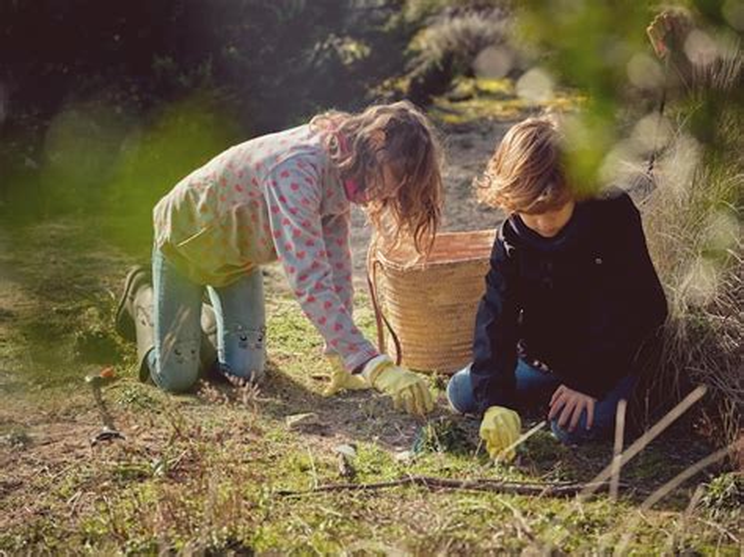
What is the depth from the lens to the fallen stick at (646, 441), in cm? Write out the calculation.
Edge pixels: (582, 500), (702, 384)
True size across the view ≈ 41.8 cm
Size in the image = √((702 - 582)² + (500 - 384)²) = 167 px
Focal length ≈ 1090 px
Distance = focal length · true size / size in the image = 1090 · 41.8 / 167 = 272.8 cm
